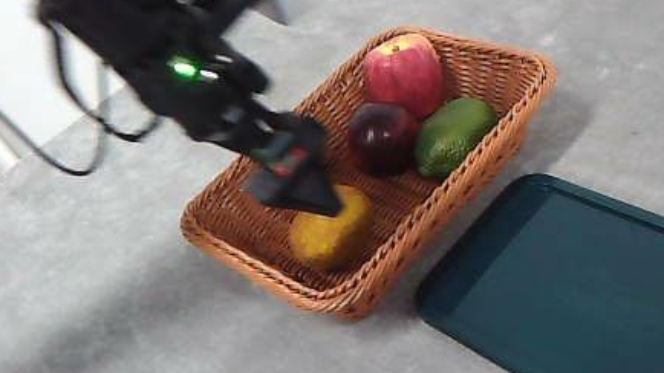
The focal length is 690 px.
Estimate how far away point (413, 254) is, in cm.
52.3
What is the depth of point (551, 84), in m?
0.54
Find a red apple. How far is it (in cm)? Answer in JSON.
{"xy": [404, 74], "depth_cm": 58.2}
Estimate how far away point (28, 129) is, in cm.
142.8
